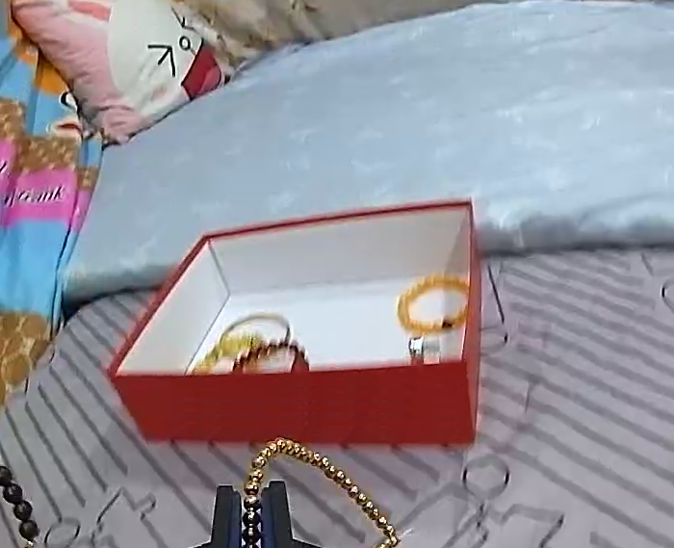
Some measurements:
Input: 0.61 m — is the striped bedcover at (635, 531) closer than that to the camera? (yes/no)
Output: yes
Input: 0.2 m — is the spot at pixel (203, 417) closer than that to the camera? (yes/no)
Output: no
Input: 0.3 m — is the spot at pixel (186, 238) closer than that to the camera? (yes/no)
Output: no
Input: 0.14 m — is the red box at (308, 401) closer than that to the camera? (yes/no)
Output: no
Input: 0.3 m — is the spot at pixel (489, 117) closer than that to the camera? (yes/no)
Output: no
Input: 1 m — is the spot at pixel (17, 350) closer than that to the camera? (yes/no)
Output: yes
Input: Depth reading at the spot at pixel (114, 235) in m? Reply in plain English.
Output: I'd say 0.633 m.
